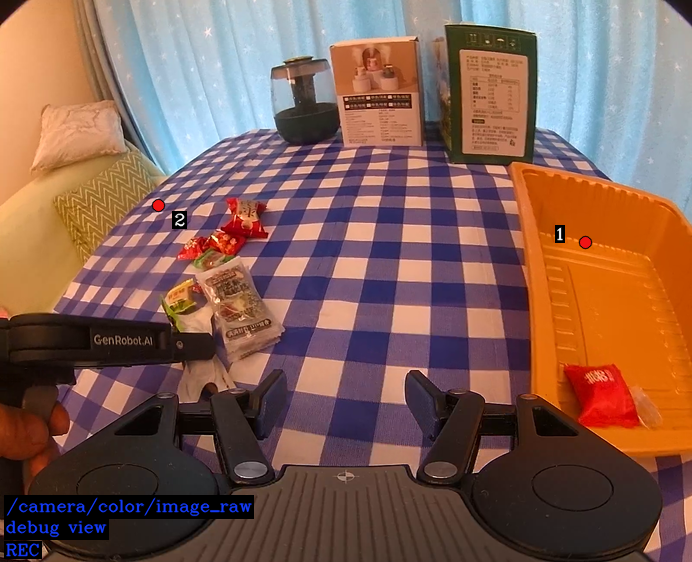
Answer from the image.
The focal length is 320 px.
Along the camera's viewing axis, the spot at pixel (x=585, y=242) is 26.5 centimetres out.
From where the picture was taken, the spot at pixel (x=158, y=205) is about 46.4 centimetres away.
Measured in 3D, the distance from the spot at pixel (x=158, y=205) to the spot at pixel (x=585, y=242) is 60.4 centimetres.
